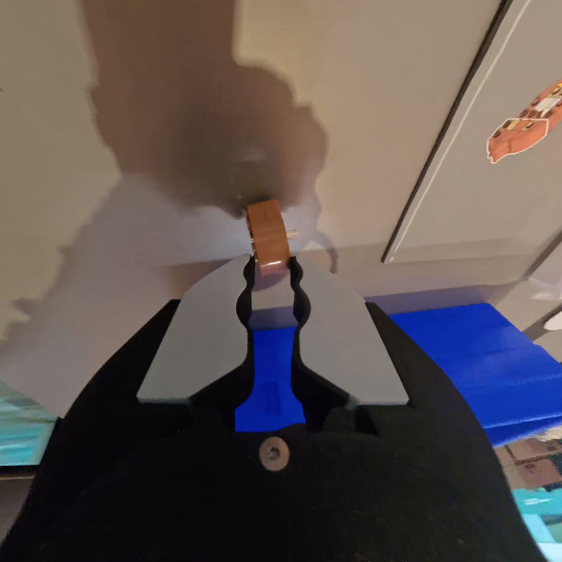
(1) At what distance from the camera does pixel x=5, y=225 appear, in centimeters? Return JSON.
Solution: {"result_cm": 12.7}
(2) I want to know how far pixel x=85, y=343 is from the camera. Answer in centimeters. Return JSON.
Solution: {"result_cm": 20.9}
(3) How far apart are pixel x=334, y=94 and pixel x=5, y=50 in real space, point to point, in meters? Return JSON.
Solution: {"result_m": 0.120}
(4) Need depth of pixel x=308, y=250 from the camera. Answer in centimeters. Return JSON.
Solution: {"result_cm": 17.5}
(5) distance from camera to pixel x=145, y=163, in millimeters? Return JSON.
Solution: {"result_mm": 117}
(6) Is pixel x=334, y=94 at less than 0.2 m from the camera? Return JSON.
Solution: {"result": true}
